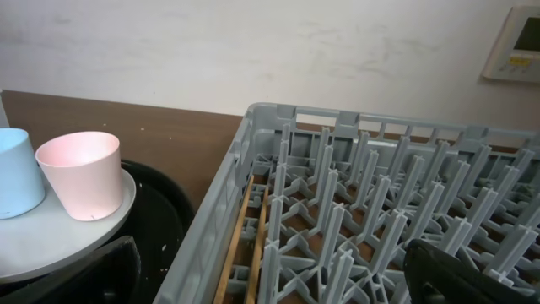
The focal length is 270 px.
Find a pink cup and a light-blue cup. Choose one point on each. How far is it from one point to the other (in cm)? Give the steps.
Pink cup: pixel (78, 157), depth ≈ 32.0 cm
Light-blue cup: pixel (21, 182), depth ≈ 30.4 cm
Difference in the image plane ≈ 5.9 cm
Depth difference = 32.0 - 30.4 = 1.6 cm
Straight-line distance = √(difference in the image plane² + depth difference²) = √(5.9² + 1.6²) = 6.1 cm
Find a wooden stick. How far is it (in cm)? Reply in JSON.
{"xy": [224, 279], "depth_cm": 24.8}
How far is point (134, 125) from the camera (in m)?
0.557
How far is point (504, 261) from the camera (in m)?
0.247
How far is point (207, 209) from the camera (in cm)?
21.2
